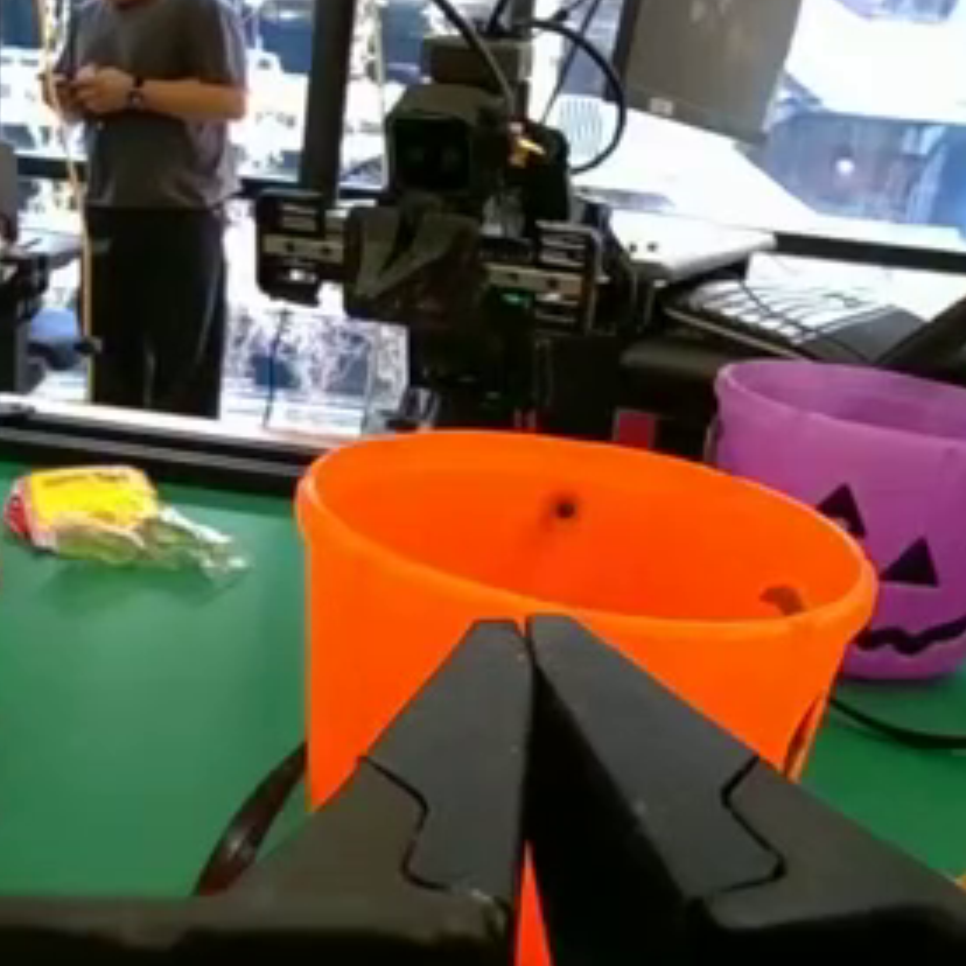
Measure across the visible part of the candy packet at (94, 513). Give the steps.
Physical span: about 11.8 cm
Endpoints: (9, 504), (208, 526)
Span in pixels = sqrt((208 - 9)^2 + (526 - 504)^2) = 200 px
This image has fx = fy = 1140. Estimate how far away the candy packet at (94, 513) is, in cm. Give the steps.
Depth = focal length * physical span / span in pixels = 1140 * 11.8 / 200 = 67.3 cm
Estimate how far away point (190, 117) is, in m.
2.551
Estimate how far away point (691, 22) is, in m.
1.052
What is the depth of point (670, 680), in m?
0.283
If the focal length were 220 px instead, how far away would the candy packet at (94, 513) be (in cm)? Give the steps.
Depth = focal length * physical span / span in pixels = 220 * 11.8 / 200 = 13.0 cm
